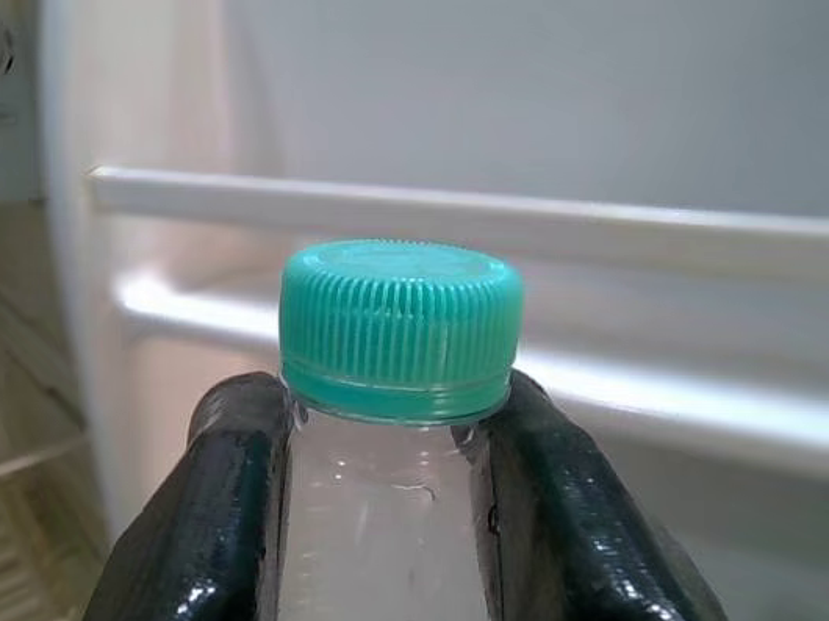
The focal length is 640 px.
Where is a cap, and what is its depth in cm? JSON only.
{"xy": [401, 329], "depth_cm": 7.0}
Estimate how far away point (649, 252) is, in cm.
14.1
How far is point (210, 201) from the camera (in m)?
0.200
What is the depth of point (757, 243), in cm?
13.0
